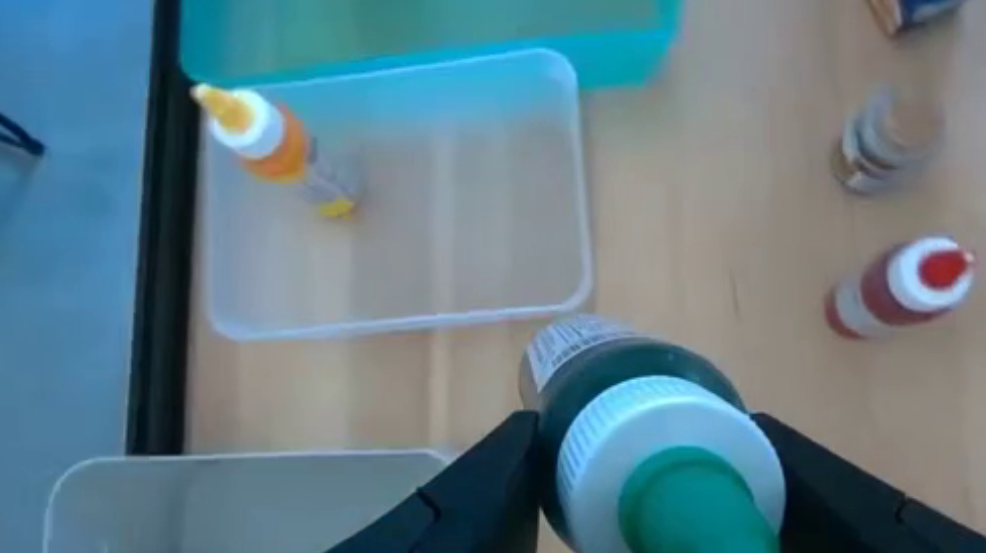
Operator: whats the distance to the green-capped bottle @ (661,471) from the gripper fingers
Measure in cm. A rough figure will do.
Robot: 3 centimetres
